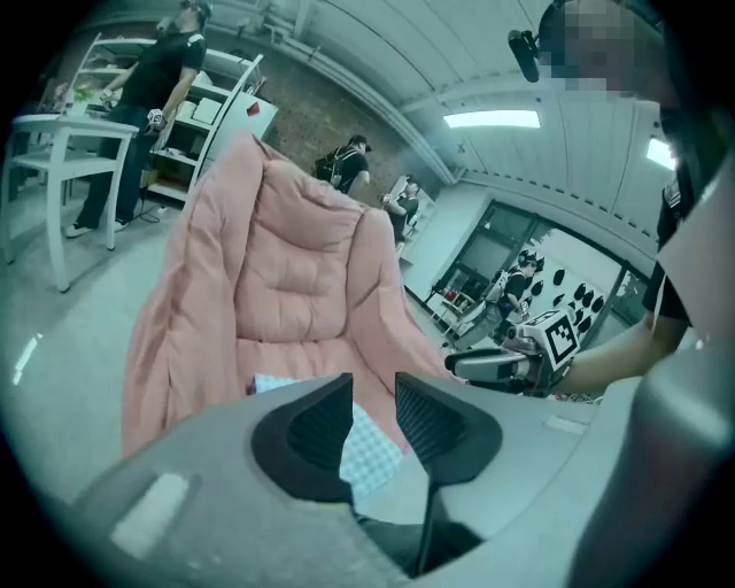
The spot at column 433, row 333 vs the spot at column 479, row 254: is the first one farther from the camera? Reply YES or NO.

NO

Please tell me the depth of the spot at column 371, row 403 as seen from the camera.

39 cm

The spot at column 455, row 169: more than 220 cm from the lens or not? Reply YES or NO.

YES

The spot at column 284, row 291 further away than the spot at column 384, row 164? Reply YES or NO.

NO

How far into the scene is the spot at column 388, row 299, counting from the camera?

56 cm

